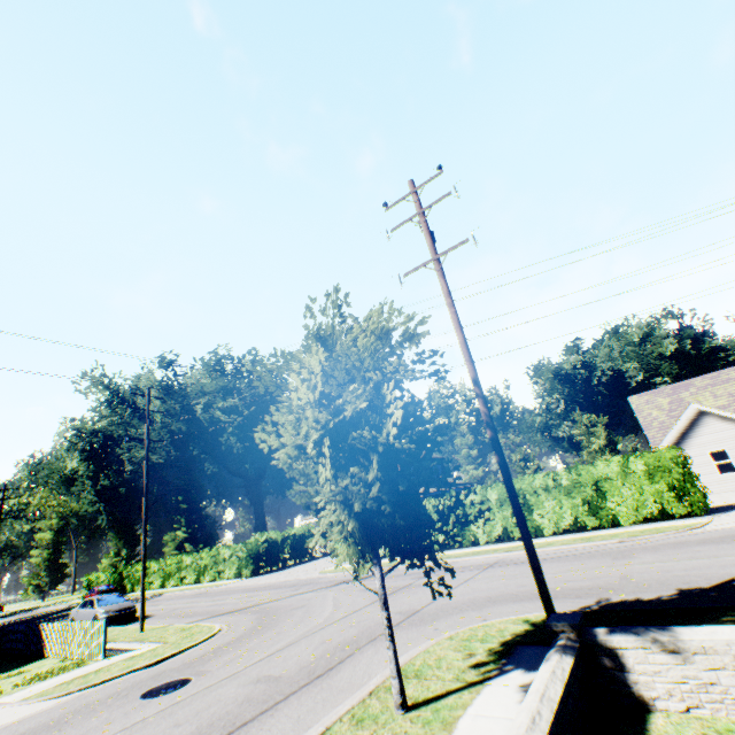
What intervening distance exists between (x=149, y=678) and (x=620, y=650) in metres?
11.7

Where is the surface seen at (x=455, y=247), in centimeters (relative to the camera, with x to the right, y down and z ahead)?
(238, -325, 996)

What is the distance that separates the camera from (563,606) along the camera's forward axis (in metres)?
8.89

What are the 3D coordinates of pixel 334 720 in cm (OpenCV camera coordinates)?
(-51, 551, 574)

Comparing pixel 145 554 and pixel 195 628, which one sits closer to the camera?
pixel 195 628

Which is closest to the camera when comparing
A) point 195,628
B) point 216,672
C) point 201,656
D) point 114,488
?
point 216,672

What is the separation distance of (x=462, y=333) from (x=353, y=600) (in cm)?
1165

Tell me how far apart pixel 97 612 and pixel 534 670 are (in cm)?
2473

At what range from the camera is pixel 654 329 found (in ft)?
212

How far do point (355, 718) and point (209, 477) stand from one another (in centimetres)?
7513

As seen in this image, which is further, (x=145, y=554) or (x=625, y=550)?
(x=145, y=554)

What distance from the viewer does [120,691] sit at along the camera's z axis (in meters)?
9.45

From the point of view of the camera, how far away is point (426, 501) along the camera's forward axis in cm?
2364

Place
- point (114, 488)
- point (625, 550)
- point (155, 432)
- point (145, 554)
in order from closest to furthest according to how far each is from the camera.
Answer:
point (625, 550)
point (145, 554)
point (155, 432)
point (114, 488)

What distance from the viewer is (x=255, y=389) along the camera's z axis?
6644 cm

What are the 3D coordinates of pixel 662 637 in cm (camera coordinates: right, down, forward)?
(375, 344, 468)

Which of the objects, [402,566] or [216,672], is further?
[402,566]

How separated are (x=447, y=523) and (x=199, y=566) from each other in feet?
123

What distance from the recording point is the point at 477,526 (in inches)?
917

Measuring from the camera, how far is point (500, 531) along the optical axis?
67.4 feet

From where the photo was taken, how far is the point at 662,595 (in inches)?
329

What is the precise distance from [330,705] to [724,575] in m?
9.45

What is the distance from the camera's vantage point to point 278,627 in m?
12.6
